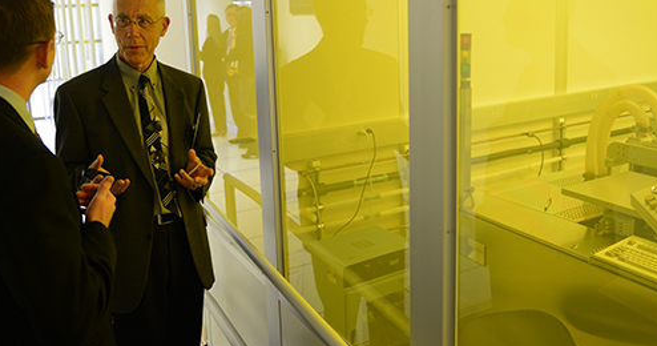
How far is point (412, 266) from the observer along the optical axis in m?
1.44

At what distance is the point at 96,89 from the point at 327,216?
3.08ft

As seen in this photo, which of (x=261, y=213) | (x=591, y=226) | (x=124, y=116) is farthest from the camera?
(x=261, y=213)

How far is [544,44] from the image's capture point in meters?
1.32

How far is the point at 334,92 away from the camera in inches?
71.2

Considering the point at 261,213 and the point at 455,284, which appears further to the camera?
the point at 261,213

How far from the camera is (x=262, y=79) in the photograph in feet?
7.35

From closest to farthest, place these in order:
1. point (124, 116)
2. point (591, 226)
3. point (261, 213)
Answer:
point (591, 226) < point (124, 116) < point (261, 213)

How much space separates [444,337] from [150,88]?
4.53ft

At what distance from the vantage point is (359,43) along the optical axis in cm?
161

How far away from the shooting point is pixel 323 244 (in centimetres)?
201

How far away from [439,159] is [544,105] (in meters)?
0.27

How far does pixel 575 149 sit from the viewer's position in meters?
1.28

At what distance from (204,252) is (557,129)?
1.40m

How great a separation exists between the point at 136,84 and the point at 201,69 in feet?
3.09

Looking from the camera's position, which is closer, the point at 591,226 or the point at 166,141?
the point at 591,226

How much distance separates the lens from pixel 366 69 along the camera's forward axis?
5.27ft

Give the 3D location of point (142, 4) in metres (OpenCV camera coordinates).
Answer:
(-0.67, -0.61, 2.08)

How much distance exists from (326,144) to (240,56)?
33.8 inches

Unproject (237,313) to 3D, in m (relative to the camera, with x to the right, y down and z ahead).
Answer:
(-0.46, 0.71, 2.98)

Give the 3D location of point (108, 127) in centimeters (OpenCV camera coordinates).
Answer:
(-78, -16, 205)

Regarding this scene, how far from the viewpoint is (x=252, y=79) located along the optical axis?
8.07 ft

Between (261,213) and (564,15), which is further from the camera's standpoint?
(261,213)
